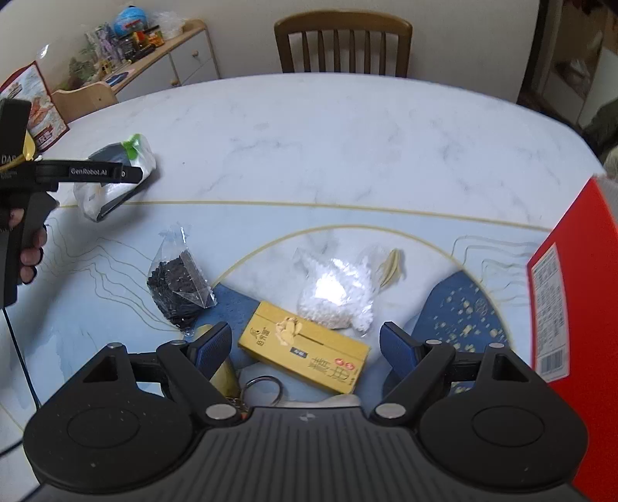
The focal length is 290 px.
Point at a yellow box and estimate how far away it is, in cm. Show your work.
Location: (304, 347)
Endpoints: (293, 373), (314, 322)
Size in pixels = √((314 - 293)² + (373 - 322)²) = 55 px
Actual size ≈ 3.1 cm
Depth = focal length × actual size / size in pixels = 290 × 3.1 / 55 = 16.3 cm
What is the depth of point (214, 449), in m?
0.044
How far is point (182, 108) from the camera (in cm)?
39.6
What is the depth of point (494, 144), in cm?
28.8
